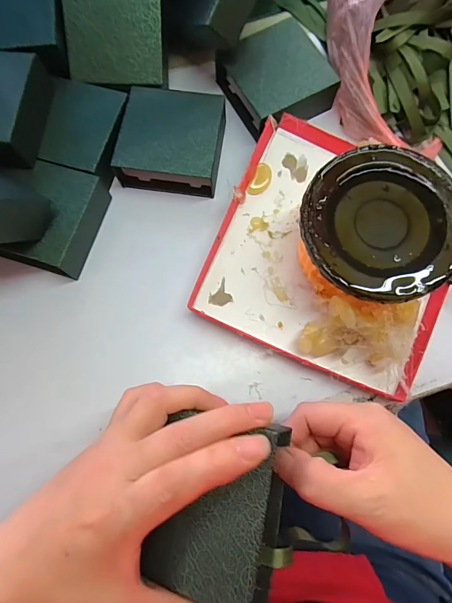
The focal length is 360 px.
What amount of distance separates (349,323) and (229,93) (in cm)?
28.0

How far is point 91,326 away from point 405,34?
403 mm

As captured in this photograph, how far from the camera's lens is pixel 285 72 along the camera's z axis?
13.62 inches

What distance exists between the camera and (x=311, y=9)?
0.409 metres

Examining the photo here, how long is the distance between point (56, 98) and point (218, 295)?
246 millimetres

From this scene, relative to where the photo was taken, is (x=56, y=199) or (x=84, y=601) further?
(x=56, y=199)

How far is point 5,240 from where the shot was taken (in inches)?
10.51

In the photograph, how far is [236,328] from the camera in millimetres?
313

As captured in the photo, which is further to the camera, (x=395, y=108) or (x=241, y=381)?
(x=395, y=108)

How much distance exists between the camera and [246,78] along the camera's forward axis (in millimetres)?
343

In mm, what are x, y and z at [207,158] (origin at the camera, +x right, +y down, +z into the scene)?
(-17, -130, 323)

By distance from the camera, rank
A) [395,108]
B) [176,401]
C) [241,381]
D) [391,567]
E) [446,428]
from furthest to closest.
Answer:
[446,428] > [391,567] > [395,108] > [241,381] > [176,401]

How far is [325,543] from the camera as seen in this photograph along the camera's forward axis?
0.795 ft

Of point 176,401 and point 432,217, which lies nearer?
point 176,401

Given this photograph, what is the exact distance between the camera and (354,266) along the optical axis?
0.821 feet

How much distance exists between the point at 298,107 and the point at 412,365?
0.260 meters

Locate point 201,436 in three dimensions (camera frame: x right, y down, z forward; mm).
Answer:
(-13, 70, 186)

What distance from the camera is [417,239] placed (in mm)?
255

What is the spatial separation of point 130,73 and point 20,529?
383 millimetres

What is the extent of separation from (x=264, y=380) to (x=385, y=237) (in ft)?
0.492

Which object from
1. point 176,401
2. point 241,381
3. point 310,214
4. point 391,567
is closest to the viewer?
point 176,401

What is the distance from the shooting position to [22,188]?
30.1cm

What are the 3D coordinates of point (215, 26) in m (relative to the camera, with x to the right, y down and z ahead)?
(-0.009, -0.238, 0.309)
